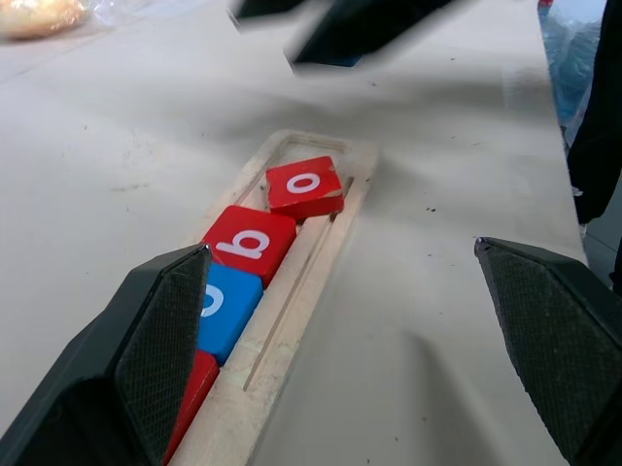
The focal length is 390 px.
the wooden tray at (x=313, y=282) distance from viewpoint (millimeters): 140
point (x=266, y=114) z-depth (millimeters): 238
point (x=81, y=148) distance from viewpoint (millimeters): 217
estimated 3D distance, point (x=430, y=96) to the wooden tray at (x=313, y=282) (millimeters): 174
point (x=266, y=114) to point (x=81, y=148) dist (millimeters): 109
